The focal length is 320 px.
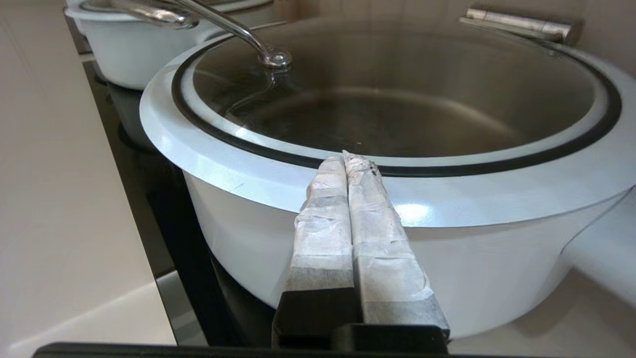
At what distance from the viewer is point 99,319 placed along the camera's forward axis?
8.03 inches

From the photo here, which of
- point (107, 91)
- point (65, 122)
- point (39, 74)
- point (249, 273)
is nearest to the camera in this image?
point (249, 273)

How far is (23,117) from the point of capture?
458mm

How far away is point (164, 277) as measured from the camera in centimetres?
23.0

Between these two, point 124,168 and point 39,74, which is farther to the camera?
point 39,74

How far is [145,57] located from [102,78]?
0.585 ft

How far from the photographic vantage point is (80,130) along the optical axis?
420 mm

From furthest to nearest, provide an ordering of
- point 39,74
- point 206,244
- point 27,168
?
point 39,74 → point 27,168 → point 206,244

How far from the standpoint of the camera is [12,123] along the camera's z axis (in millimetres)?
441

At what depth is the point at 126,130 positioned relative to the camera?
1.343 feet

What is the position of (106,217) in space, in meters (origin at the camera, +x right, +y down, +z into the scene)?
(-0.189, 0.033, 0.281)

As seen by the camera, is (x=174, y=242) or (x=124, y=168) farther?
(x=124, y=168)

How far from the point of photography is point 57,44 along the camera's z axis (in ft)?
2.48

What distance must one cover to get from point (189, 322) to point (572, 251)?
8.72 inches

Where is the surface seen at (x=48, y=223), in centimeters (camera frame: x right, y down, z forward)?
(-23.7, 3.8, 27.6)

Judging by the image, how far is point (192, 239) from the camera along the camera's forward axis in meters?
0.26

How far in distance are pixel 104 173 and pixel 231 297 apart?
0.735 feet

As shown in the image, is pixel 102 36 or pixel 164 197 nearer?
pixel 164 197

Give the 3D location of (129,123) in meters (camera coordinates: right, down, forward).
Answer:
(-0.257, -0.077, 0.428)

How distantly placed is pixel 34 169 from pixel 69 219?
126 millimetres

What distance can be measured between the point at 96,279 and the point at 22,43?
86.2 cm

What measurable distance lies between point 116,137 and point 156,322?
284 mm

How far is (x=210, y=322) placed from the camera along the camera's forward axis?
20.3cm
